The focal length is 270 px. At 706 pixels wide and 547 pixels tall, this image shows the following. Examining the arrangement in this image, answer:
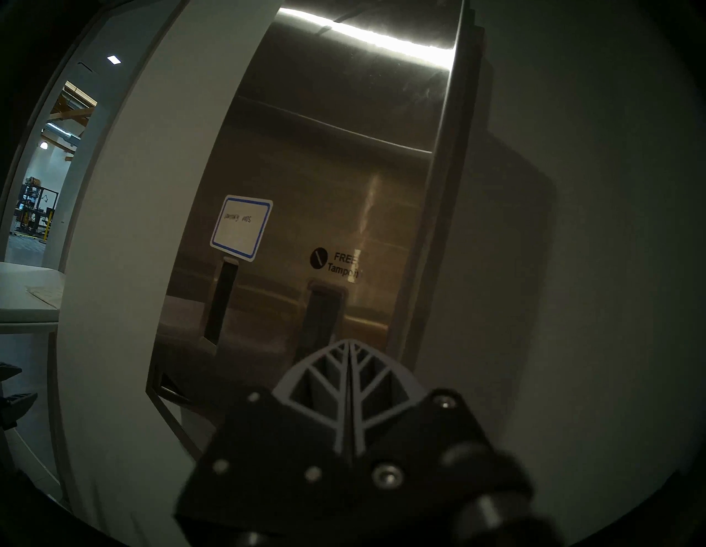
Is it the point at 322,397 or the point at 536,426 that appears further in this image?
the point at 536,426

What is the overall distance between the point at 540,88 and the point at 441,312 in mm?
400

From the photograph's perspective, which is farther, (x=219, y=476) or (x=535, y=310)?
(x=535, y=310)

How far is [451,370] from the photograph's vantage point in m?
0.337

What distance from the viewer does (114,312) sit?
0.385 meters

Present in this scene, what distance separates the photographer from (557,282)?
334 mm

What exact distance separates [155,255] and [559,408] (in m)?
0.627

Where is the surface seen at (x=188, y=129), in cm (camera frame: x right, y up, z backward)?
(-23.0, 20.4, -35.1)

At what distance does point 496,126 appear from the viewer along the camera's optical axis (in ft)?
1.193

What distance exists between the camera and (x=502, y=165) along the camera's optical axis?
0.358m

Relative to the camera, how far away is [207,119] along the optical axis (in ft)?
1.154

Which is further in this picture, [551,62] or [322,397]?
[551,62]

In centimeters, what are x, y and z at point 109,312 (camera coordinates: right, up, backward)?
(-39.2, -6.8, -38.5)

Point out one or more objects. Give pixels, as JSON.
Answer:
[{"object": "door", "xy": [325, 172]}]

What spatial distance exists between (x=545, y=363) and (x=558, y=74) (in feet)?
1.553

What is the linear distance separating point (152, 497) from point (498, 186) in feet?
2.436

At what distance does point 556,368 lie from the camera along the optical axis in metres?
0.323

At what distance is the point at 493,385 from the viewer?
1.083 ft
